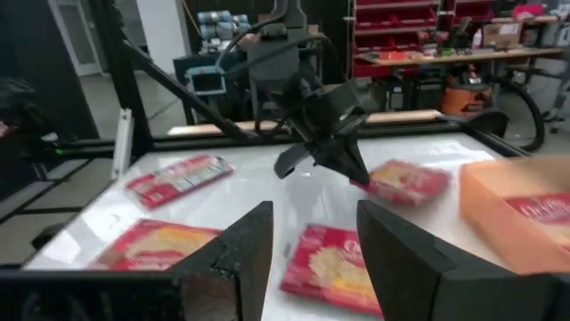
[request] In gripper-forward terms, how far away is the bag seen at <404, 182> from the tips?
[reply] about 11.9 in
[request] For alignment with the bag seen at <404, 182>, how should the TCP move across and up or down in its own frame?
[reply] right 6.6 in, down 5.0 in
